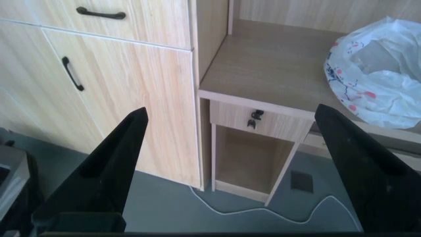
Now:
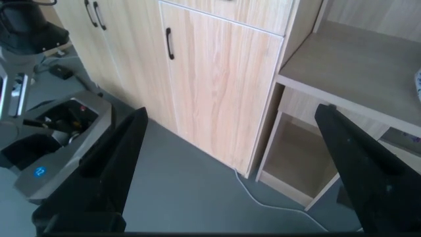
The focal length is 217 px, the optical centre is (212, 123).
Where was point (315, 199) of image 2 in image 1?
[271, 194]
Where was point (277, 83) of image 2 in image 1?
[201, 98]
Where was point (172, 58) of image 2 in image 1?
[81, 89]
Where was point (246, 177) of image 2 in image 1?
[202, 190]
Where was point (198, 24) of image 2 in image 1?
[97, 49]
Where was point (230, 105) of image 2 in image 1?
[161, 126]
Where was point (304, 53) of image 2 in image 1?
[222, 59]
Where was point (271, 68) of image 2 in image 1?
[189, 84]
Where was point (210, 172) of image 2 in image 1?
[163, 195]
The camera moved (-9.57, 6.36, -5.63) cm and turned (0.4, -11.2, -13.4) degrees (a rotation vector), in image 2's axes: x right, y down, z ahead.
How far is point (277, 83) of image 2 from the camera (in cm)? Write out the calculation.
Same point in image 1: (201, 98)
Lens distortion: small
Corrected for the turn = (201, 98) rotated by (-0.4, 11.2, 13.4) degrees = (249, 102)
Parallax in x = 249 - 277 = -28 px
Pixels from centre = 249 - 212 = 37 px
Depth = (focal length · move right - pixels from centre · move ahead) / parallax = (217 · (-9.57) - 37 · (-5.63)) / (-28) = (-2076.69 - (-208.31)) / (-28) = -1868.38 / (-28) = 66.7 cm
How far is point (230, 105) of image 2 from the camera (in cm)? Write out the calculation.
Same point in image 1: (161, 126)
Lens distortion: small
Corrected for the turn = (161, 126) rotated by (-0.4, 11.2, 13.4) degrees = (204, 121)
Parallax in x = 204 - 230 = -26 px
Pixels from centre = 204 - 212 = -8 px
Depth = (focal length · move right - pixels from centre · move ahead) / parallax = (217 · (-9.57) - (-8) · (-5.63)) / (-26) = (-2076.69 - 45.04) / (-26) = -2121.73 / (-26) = 81.6 cm
